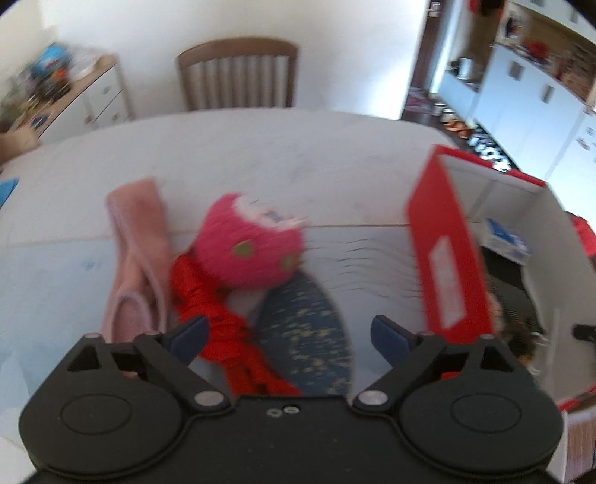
Estimate how far from the lens the point at [341, 307] is. Report lengths in inches. Just the number.

10

Which is nearer to the camera, would you say: the point at [117, 329] or the point at [374, 271]?

point at [117, 329]

For this image, determine the depth of the point at [321, 164]. Report lengths in inches. Just the number.

15

Can you tell how far the point at [344, 140] is from the camera? Report lengths in inches. Just the number.

16

Is it the case that the point at [209, 166] lies farther from the camera than the point at [347, 256]? Return a boolean.

true

distance the point at [117, 329] and the point at [341, 307]
Report lengths in inches. Just the number.

8

